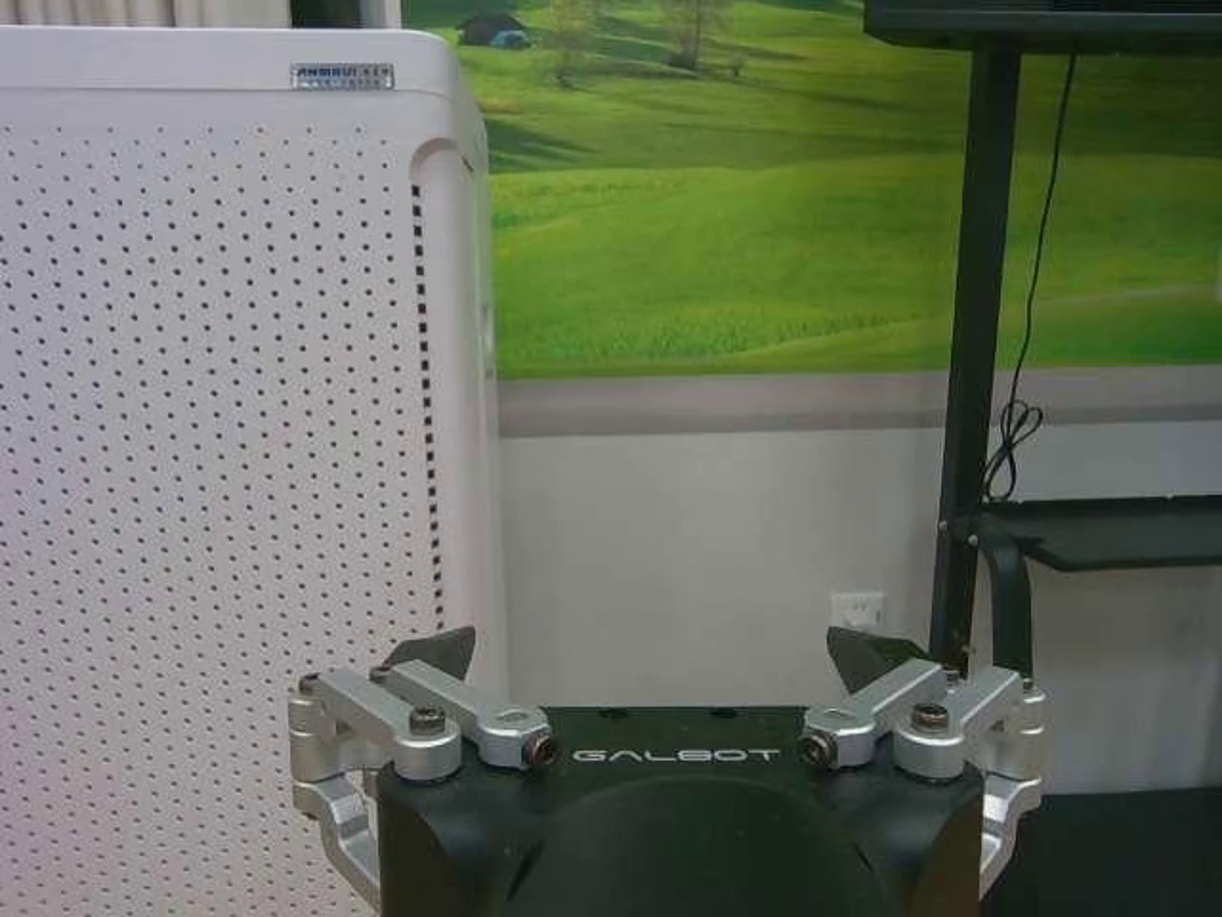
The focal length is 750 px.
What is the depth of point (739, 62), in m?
0.99
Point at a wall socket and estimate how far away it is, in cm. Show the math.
Position in the image: (854, 610)
Edge pixels: (831, 613), (883, 613)
Size in pixels = 883 - 831 = 52 px
Physical size ~ 7.9 cm
Distance from the camera = focal length * physical size / size in pixels = 750 * 7.9 / 52 = 113.9 cm
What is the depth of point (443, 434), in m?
0.57
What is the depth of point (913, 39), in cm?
78.6
